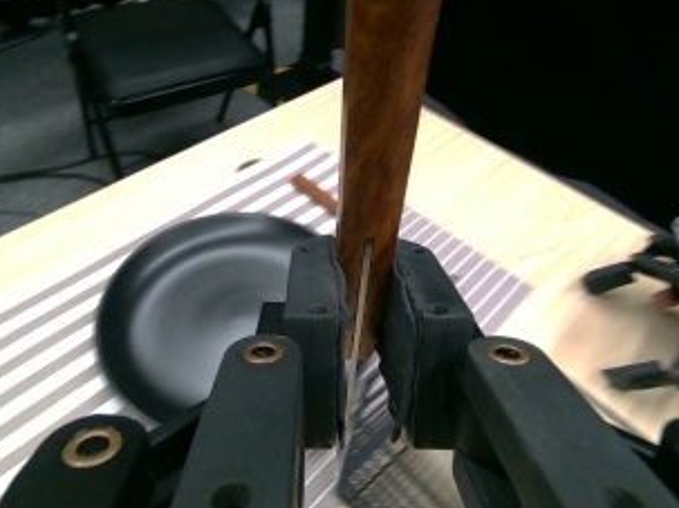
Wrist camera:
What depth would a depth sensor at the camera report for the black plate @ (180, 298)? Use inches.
Its depth is about 15 inches.
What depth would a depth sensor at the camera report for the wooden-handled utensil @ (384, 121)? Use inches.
Its depth is about 3 inches.
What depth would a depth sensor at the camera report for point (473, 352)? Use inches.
Its depth is about 3 inches.
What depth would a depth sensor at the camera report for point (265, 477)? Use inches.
Its depth is about 2 inches.
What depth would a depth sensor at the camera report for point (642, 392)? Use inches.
Its depth is about 15 inches.
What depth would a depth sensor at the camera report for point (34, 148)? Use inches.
Its depth is about 57 inches.
